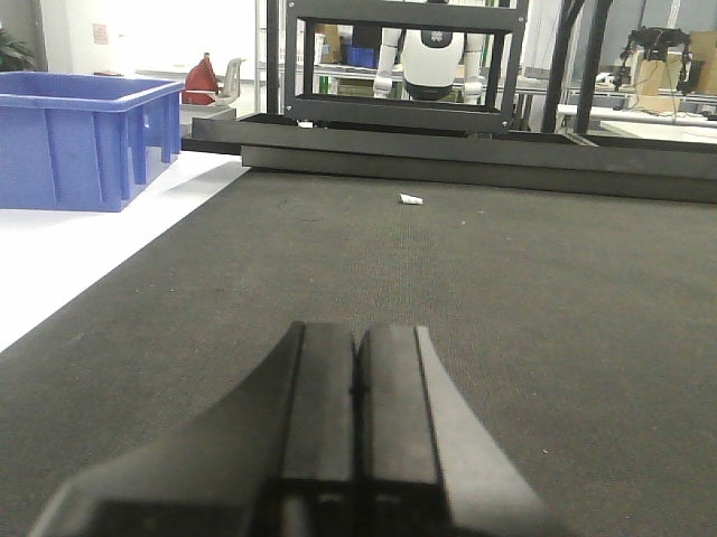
[INFO] the spot at (635,329) camera depth: 47 cm
[INFO] excess range of the spot at (131,106) relative to the spot at (372,246): 17 cm
[INFO] camera-to-spot at (645,322) distance: 49 cm
[INFO] farthest of the spot at (537,145) and the spot at (67,401): The spot at (537,145)
